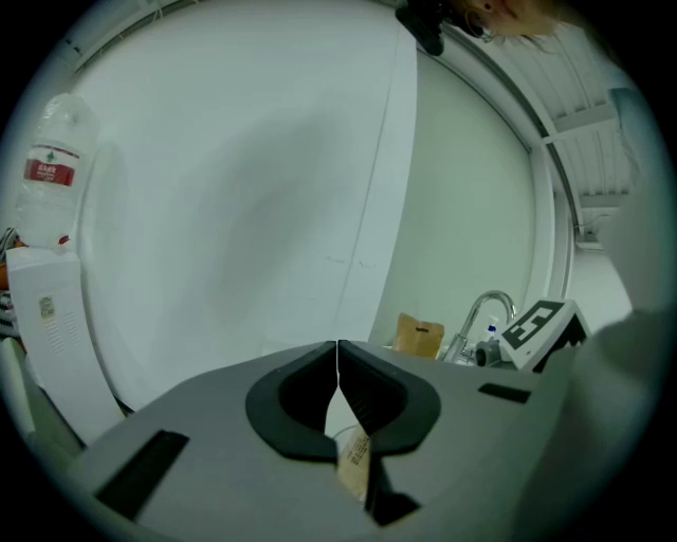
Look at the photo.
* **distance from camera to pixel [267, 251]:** 0.308 m.
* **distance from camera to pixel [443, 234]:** 0.543 m.
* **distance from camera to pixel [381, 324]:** 0.523 m.
